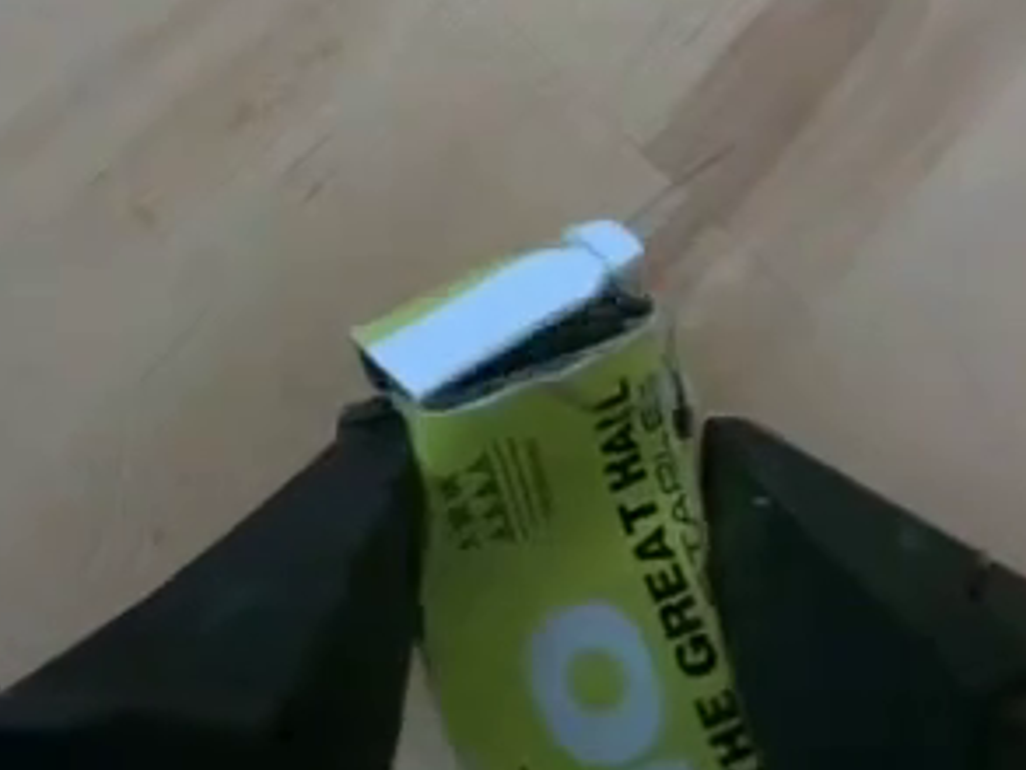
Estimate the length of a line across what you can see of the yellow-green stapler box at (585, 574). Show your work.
Physical size ~ 2.4 cm
Edges: (426, 610), (706, 548)
Size in the image = sqrt((706 - 426)**2 + (610 - 548)**2) = 287 px
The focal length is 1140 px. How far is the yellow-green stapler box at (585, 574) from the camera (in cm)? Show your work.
Depth = focal length * physical size / size in the image = 1140 * 2.4 / 287 = 9.5 cm
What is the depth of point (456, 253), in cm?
10.7
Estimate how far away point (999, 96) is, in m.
0.111
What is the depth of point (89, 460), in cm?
10.5
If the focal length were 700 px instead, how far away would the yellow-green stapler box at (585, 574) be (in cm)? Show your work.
Depth = focal length * physical size / size in the image = 700 * 2.4 / 287 = 5.9 cm
